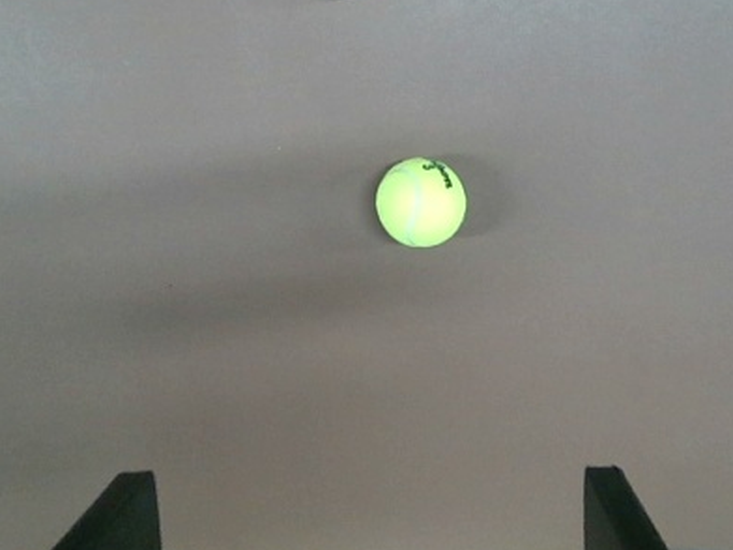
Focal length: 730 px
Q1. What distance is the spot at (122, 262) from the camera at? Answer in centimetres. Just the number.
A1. 61.8

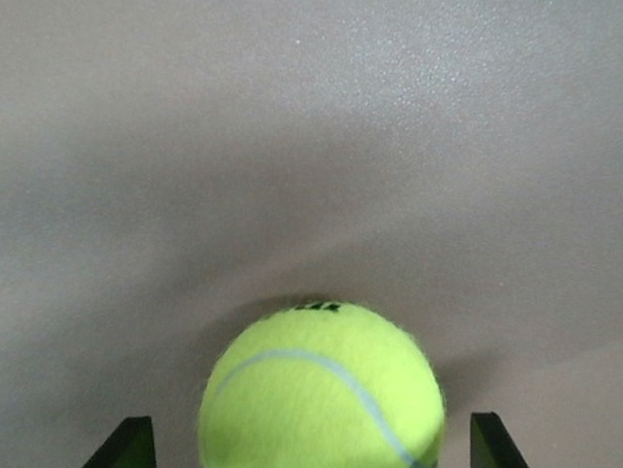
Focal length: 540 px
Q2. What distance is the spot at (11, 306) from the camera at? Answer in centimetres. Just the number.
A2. 16.9

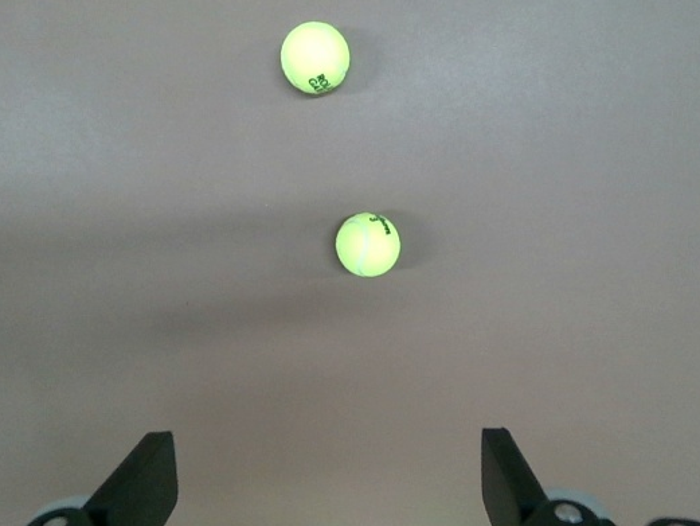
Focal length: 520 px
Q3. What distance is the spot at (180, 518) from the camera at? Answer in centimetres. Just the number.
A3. 68.5

